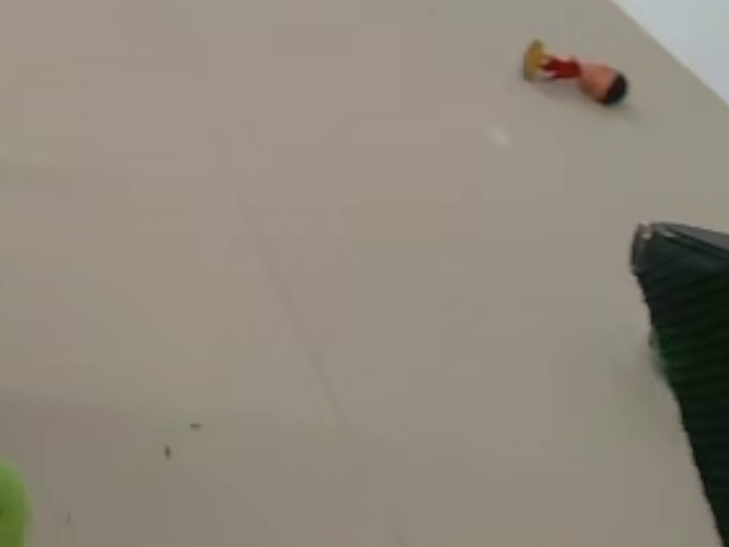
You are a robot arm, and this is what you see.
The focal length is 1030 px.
Question: Identify whichever of the spot at (287, 360) and the spot at (722, 37) lies farther from the camera.
Answer: the spot at (722, 37)

Question: Identify whichever of the spot at (303, 178) and the spot at (292, 300) lies farther from the camera.
Answer: the spot at (303, 178)

Question: Any idea how far the spot at (287, 360) is from the spot at (722, 37), in m?
Answer: approximately 0.484 m

Question: Distance of the spot at (212, 147) from the lens, in m?
Answer: approximately 0.469 m

Question: 0.9 m: is the spot at (287, 181) farther than that from the camera? Write 1 for yes and 0 for no.
Answer: 0

Question: How far into the scene is the spot at (316, 222), counting from the camera, in m?
Answer: approximately 0.457 m

Question: Measure how far the spot at (303, 178) and the spot at (316, 222) are from each other. In m, please.
Answer: approximately 0.031 m

